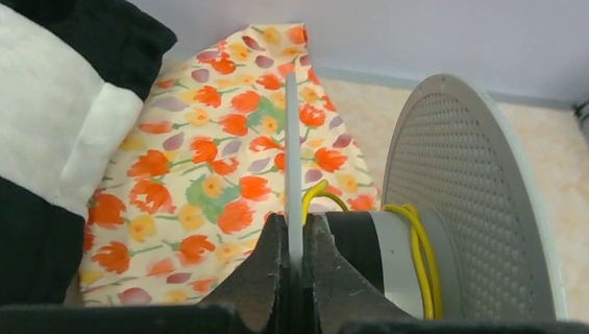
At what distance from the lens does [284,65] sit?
2.093ft

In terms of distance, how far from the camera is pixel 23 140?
0.34 meters

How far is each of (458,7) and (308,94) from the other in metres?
0.24

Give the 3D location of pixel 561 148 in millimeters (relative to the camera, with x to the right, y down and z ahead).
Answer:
(439, -30, 732)

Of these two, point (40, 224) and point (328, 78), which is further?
point (328, 78)

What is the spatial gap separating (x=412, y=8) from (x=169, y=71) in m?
0.34

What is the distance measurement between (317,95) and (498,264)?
1.702 ft

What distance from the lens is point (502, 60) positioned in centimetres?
71.6

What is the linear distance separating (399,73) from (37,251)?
1.859 ft

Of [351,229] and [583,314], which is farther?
[583,314]

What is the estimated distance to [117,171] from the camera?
469 mm

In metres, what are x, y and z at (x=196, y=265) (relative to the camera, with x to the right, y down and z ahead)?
(-0.100, 0.101, 0.462)

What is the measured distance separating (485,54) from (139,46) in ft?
1.71

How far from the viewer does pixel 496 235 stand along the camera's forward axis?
0.13m

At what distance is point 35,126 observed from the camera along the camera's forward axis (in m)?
0.35

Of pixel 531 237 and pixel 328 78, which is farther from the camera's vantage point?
pixel 328 78

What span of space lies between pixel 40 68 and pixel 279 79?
0.32 metres

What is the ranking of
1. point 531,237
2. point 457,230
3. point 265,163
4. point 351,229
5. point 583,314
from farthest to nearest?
1. point 583,314
2. point 265,163
3. point 351,229
4. point 457,230
5. point 531,237

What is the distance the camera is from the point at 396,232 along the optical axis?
0.578 feet

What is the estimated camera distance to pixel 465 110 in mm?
154

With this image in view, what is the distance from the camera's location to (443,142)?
0.555 ft

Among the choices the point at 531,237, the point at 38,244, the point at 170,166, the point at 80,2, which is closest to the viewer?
the point at 531,237

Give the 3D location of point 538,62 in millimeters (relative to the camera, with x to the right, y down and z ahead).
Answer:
(398, -171, 727)
